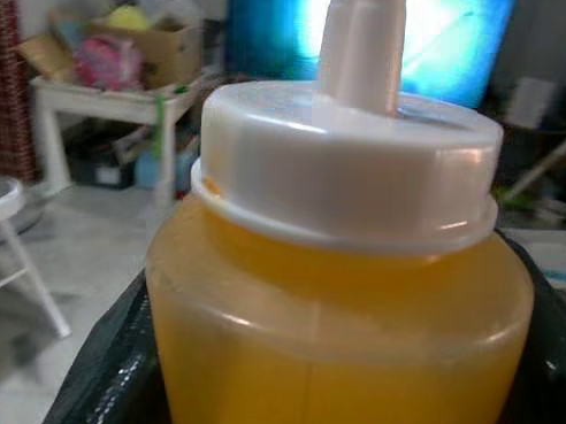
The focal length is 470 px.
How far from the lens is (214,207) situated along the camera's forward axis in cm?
6.2

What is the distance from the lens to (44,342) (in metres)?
1.09

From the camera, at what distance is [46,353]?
106.4cm

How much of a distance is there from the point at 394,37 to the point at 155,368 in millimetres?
54

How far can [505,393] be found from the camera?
0.06m

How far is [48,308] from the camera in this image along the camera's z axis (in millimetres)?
1091

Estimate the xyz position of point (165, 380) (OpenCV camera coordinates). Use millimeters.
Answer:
(-15, 22, 63)

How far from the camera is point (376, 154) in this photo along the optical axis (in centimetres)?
6.0

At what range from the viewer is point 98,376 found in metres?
0.06

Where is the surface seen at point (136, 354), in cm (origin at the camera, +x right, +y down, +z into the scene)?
(-1.9, 1.8, 6.1)

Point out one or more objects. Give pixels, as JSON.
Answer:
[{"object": "yellow sauce bottle", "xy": [339, 325]}]

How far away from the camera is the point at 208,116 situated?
2.45 inches
